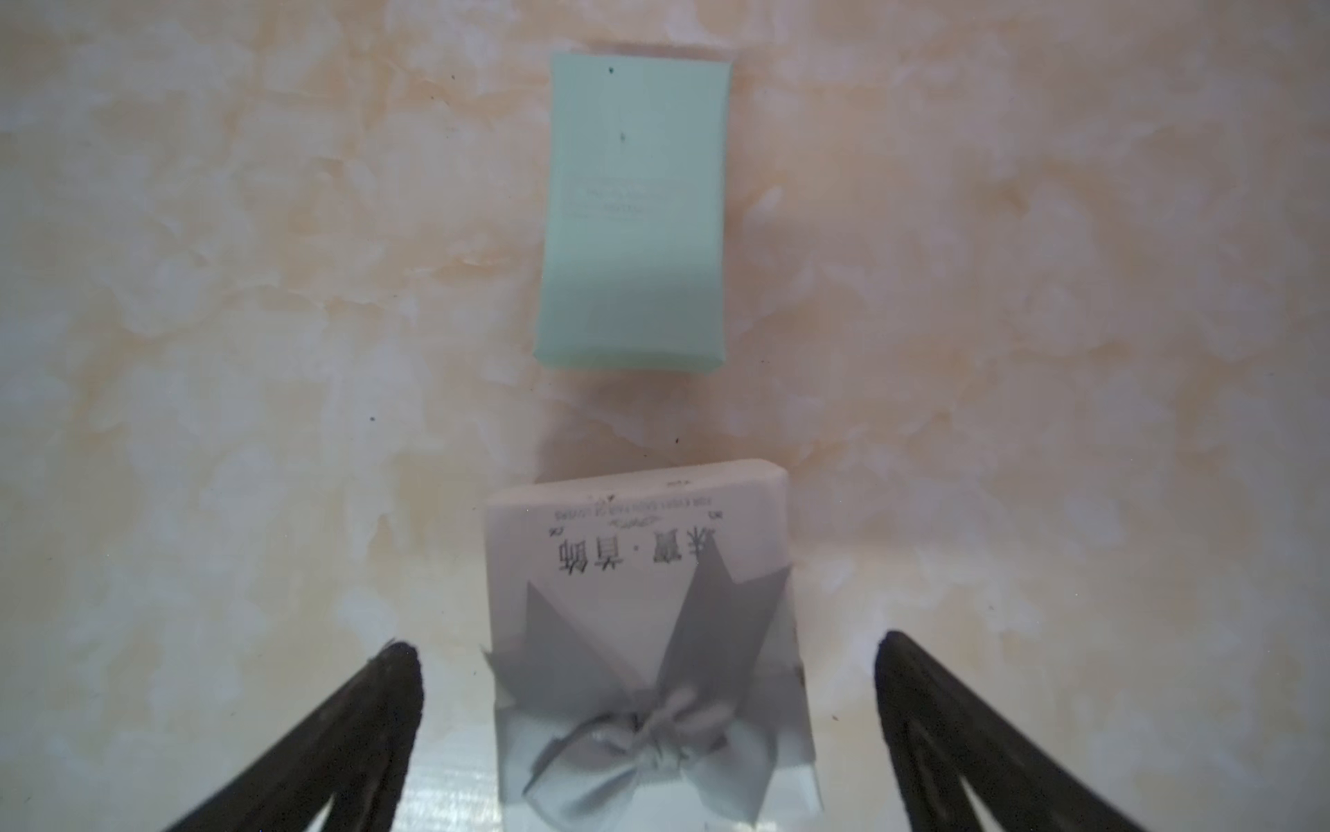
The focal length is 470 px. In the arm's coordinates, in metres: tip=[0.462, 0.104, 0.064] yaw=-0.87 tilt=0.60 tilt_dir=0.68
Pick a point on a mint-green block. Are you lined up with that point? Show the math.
Mint-green block: at (632, 216)
Going straight down, the gripper lands at: (650, 646)
Offset right in the image ≈ -0.006 m
Offset up in the image ≈ 0.099 m
Image right, in the arm's axes = (cos(yaw), sin(yaw)) = (cos(-0.87), sin(-0.87)) = (0.645, -0.764)
Image up, in the arm's axes = (-sin(yaw), cos(yaw)) = (0.764, 0.645)
Move = offset right × image right + offset up × image up = -0.006 × (0.645, -0.764) + 0.099 × (0.764, 0.645) = (0.072, 0.068) m
Target = tip + move = (0.462, 0.104) + (0.072, 0.068) = (0.534, 0.172) m
Length of the move = √(0.072² + 0.068²) = 0.099 m
Lined up (within 0.02 m)? 0.099 ≥ 0.02, so no
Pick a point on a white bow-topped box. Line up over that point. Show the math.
White bow-topped box: at (632, 534)
Going straight down, the gripper lands at: (650, 646)
Offset right in the image ≈ -0.005 m
Offset up in the image ≈ 0.024 m
Image right, in the arm's axes = (cos(yaw), sin(yaw)) = (cos(-0.87), sin(-0.87)) = (0.645, -0.764)
Image up, in the arm's axes = (-sin(yaw), cos(yaw)) = (0.764, 0.645)
Move = offset right × image right + offset up × image up = -0.005 × (0.645, -0.764) + 0.024 × (0.764, 0.645) = (0.015, 0.019) m
Target = tip + move = (0.462, 0.104) + (0.015, 0.019) = (0.477, 0.123) m
Length of the move = √(0.015² + 0.019²) = 0.024 m
Lined up to begin with (within 0.02 m)? 0.024 ≥ 0.02, so no
